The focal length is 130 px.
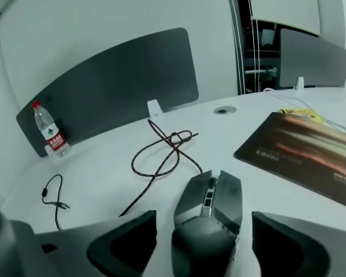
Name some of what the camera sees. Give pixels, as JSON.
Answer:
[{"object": "computer mouse", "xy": [207, 230]}]

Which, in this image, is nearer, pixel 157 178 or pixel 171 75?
pixel 157 178

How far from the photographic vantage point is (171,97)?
0.421 metres

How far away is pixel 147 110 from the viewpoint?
1.457 feet

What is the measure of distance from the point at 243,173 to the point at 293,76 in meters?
0.564

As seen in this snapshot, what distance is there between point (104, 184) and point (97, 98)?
315 millimetres

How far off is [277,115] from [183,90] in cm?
29.3

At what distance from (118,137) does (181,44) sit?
33.7cm

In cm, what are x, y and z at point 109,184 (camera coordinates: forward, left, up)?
(21.4, 11.8, -8.0)

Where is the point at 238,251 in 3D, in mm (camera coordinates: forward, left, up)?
(77, -55, -103)

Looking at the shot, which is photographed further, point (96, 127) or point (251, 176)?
point (96, 127)

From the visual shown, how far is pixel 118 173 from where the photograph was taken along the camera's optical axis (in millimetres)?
234

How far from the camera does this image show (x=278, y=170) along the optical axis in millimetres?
126

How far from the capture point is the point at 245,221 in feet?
0.315

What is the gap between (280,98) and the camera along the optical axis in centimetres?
33.4

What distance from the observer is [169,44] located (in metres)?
0.340

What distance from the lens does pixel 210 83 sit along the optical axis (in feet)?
1.896

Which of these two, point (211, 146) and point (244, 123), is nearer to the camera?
point (211, 146)
